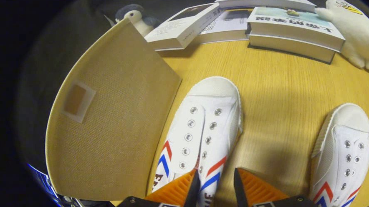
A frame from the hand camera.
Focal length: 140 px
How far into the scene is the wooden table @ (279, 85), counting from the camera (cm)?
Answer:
Maybe 16.5 centimeters.
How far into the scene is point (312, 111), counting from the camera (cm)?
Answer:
Maybe 12.2 centimeters.
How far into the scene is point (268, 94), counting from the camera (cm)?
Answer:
Maybe 16.8 centimeters.
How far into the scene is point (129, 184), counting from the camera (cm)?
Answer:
Maybe 15.7 centimeters.
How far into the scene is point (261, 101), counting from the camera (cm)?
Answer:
Maybe 16.9 centimeters.
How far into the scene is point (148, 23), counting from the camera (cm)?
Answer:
Maybe 35.2 centimeters.
